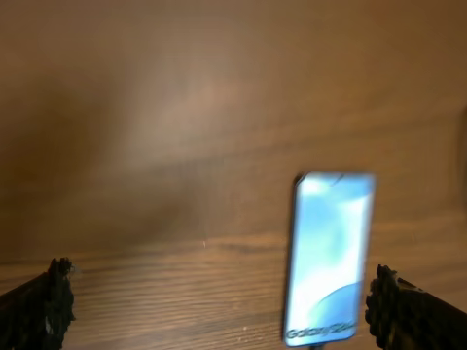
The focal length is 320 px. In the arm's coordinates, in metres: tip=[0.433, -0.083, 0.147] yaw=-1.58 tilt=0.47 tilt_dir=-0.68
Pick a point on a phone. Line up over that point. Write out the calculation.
Phone: pixel (333, 194)
Spot straight below the gripper: (161, 200)
Offset right in the picture ~ 0.148 m
Offset up in the picture ~ 0.000 m
Picture right, in the arm's axes = (cos(yaw), sin(yaw)) = (cos(-1.58), sin(-1.58)) = (-0.009, -1.000)
Picture up, in the arm's axes = (-sin(yaw), cos(yaw)) = (1.000, -0.009)
Move = offset right * picture right + offset up * picture up = 0.148 * (-0.009, -1.000) + 0.000 * (1.000, -0.009) = (-0.001, -0.148) m
Target = tip + move = (0.433, -0.083) + (-0.001, -0.148) = (0.432, -0.231) m
Length of the move = sqrt((-0.001)**2 + (-0.148)**2) = 0.148 m
Lined up before the move (within 0.02 m)? 0.148 >= 0.02, so no
